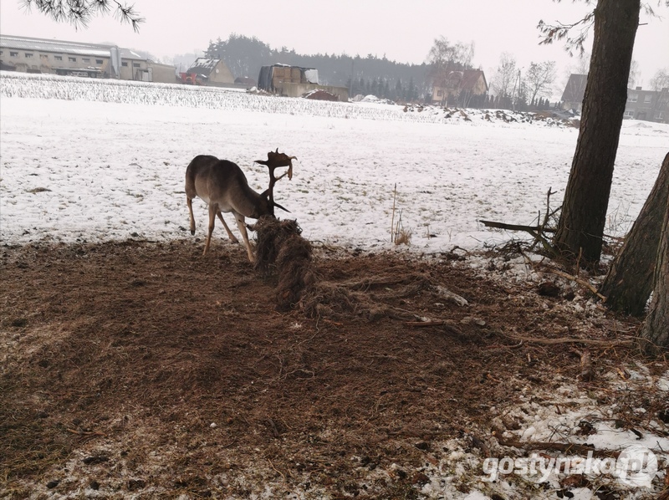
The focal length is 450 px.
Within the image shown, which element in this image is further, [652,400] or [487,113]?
[487,113]

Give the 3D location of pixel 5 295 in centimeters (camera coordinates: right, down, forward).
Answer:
(-305, 42, 419)

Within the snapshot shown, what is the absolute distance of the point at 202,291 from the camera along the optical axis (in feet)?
14.9

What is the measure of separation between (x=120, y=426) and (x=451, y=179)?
9.11 m

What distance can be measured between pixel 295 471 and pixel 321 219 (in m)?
5.07

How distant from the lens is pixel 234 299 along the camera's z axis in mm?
4387

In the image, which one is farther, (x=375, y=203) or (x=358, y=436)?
(x=375, y=203)

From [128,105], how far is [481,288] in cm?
2244

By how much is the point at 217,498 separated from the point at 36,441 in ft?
3.85

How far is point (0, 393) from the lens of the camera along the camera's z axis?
2.94 metres

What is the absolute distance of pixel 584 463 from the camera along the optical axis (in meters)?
2.39

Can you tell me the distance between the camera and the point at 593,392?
3014mm

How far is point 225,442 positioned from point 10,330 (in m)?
2.29

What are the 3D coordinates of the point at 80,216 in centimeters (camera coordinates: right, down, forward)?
(-371, -48, 661)

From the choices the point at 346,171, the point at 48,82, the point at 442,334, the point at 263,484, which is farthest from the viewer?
the point at 48,82

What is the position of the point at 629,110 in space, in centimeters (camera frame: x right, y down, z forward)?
(2138, -1010, 3275)

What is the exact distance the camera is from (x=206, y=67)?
7969cm

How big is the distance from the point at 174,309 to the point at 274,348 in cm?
111

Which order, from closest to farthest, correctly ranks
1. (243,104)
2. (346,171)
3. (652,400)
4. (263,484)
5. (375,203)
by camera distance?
(263,484) < (652,400) < (375,203) < (346,171) < (243,104)

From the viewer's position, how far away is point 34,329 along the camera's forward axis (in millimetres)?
3672

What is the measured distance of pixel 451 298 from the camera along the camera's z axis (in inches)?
174

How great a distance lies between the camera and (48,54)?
232 feet
